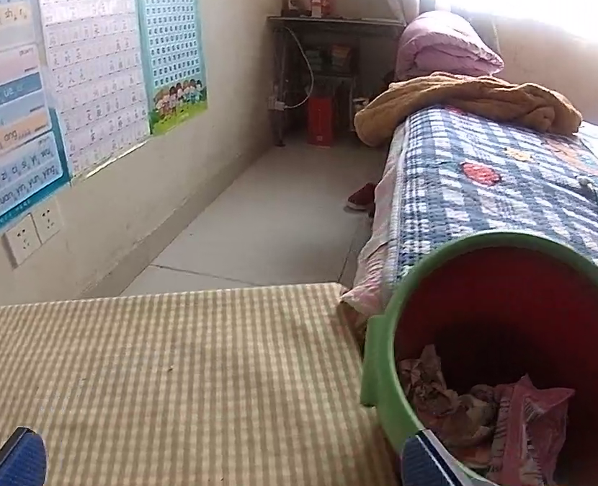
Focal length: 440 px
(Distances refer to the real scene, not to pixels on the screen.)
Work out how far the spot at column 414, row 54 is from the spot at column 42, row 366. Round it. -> 201 centimetres
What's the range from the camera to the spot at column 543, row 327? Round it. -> 39 centimetres
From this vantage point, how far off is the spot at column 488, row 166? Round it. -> 83 centimetres
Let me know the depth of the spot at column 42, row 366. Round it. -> 38 centimetres
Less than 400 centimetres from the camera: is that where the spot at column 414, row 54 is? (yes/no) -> yes
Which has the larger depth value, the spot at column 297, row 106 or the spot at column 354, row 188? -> the spot at column 297, row 106
